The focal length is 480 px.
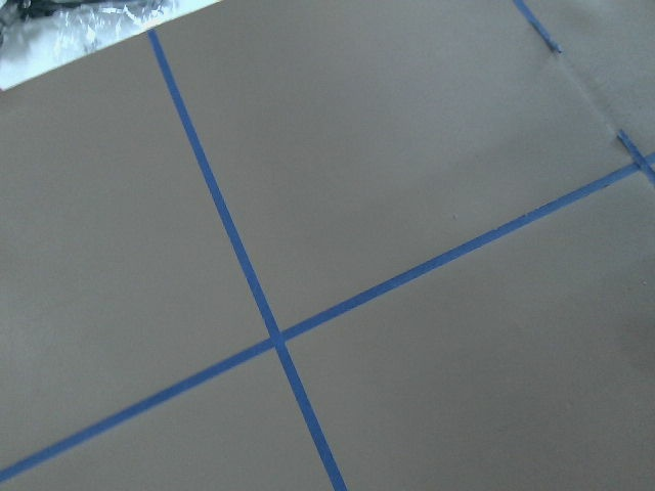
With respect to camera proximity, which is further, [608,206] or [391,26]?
[391,26]

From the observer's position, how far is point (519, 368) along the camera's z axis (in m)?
0.422

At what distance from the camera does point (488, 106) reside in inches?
19.95

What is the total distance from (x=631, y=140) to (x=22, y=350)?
2.094 ft

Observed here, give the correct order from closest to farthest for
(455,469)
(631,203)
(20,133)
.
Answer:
(455,469) < (631,203) < (20,133)

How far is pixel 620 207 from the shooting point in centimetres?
46.4

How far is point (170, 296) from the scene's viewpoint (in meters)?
0.461

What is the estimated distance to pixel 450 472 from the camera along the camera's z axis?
39.9 cm

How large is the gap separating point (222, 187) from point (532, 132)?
1.074 ft

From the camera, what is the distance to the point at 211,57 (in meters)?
0.544

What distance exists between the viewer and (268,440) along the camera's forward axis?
0.414 m

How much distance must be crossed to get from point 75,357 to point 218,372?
13.8cm

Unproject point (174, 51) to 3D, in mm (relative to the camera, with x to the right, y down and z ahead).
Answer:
(-177, -227, 550)

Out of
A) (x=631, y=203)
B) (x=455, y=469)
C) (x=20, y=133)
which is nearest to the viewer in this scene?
(x=455, y=469)

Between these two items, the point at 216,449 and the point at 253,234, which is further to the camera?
the point at 253,234

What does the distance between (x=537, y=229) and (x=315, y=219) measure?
0.217 meters

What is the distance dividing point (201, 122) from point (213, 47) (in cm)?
9.9

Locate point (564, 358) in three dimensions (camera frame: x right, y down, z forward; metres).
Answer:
(0.210, 0.098, 0.423)

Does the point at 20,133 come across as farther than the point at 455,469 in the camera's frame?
Yes

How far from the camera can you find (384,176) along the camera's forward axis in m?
0.489

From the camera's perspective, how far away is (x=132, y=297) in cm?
46.2

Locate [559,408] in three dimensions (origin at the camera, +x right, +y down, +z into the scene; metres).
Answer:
(0.200, 0.139, 0.410)

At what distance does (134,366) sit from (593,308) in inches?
16.74
